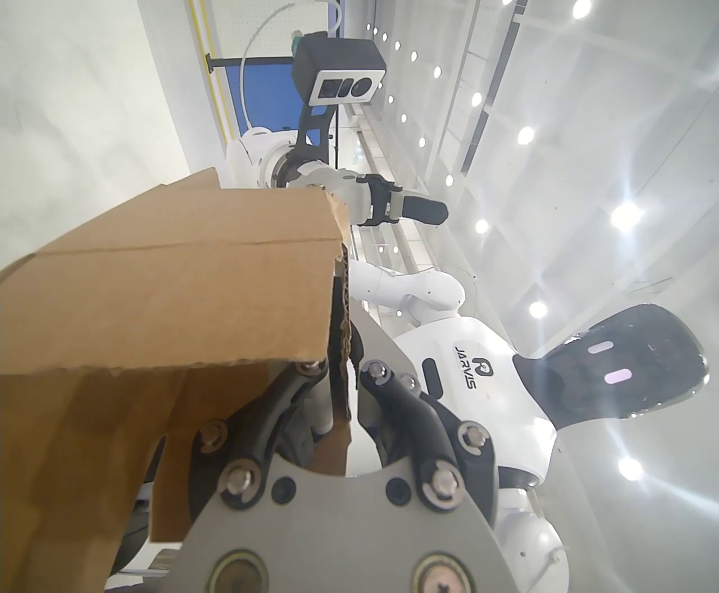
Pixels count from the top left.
How far from the spot at pixel (528,227) is the spot at pixel (458,83) (cm)? Tell me briefly.
=> Estimated: 295cm.
From where this photo was taken, how far away is the spot at pixel (189,114) (cm)? Tell me briefly.
=> Its depth is about 193cm.
Is it the case that the spot at pixel (474,236) lies farther from the camera than the spot at pixel (563,409)?
=> yep
